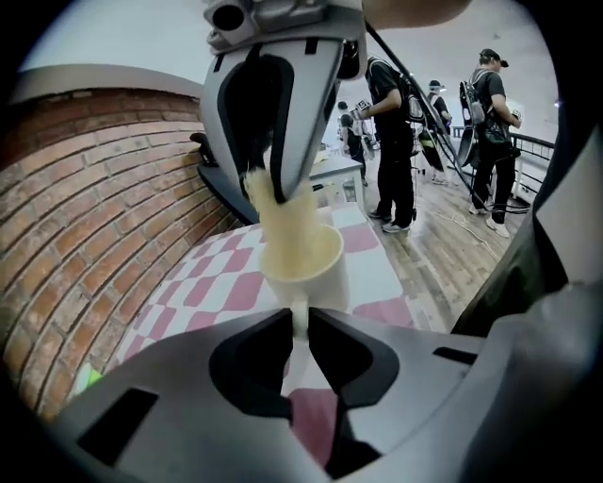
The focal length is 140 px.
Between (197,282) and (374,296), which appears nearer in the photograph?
(374,296)

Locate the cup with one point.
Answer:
[307, 264]

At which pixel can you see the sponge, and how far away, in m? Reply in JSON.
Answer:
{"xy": [287, 223], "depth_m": 0.104}

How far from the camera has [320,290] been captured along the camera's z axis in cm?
12.4

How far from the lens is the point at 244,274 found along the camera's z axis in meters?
0.277

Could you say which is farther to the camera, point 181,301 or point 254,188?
point 181,301

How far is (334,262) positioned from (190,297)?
326mm

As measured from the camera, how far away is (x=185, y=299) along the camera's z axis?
0.258 m

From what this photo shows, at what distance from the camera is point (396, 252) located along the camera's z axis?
1186 millimetres

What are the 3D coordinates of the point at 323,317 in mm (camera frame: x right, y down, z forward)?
(15, 54, 92)

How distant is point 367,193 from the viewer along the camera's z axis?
93.38 inches

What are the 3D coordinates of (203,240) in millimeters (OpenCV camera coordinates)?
(-408, -2, 532)

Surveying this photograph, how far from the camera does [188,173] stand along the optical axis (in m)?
0.509

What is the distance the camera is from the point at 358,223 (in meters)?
0.311

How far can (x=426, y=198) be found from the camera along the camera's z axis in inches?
69.14

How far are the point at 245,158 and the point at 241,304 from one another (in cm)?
21.6

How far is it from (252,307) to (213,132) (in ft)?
0.731

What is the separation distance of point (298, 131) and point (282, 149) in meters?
0.014

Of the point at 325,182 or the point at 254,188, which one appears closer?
the point at 254,188
